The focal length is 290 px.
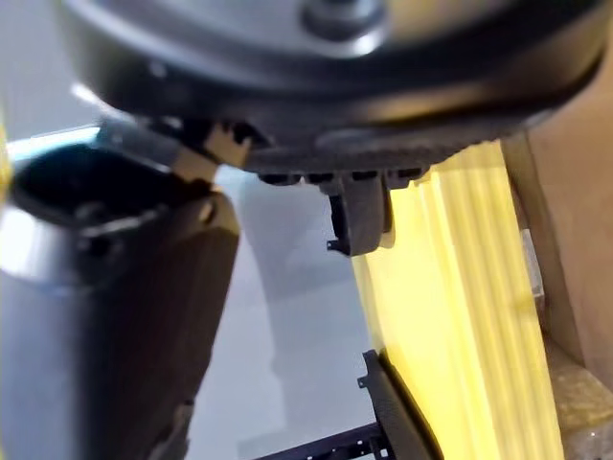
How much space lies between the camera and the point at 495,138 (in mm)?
61

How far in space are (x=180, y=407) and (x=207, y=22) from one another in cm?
7.3

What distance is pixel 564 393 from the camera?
1.140 ft

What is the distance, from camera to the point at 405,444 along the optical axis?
29.5 centimetres

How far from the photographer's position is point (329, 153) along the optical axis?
63 mm

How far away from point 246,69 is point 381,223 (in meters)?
0.19

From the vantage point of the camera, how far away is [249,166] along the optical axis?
6.8 cm

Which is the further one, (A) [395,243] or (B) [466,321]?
(A) [395,243]

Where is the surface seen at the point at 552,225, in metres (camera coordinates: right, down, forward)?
(0.378, -0.015, 0.460)

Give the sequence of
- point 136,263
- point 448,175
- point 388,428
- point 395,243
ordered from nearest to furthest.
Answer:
point 136,263 < point 448,175 < point 395,243 < point 388,428

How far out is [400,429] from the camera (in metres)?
0.31

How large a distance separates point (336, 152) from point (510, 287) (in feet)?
0.51

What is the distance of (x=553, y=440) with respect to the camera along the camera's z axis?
16.4 centimetres

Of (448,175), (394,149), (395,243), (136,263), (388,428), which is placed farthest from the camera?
(388,428)

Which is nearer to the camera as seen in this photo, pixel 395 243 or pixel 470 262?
pixel 470 262

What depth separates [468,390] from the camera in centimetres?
18.9

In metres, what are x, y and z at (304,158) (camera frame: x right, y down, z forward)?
(-0.002, -0.017, 0.064)

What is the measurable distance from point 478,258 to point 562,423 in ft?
1.01

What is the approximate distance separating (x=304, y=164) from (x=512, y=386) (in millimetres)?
186

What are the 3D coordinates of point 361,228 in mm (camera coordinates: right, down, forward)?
(36, -5, 217)

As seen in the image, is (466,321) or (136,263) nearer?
(136,263)

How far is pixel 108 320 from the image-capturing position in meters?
0.04

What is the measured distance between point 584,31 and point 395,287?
252mm
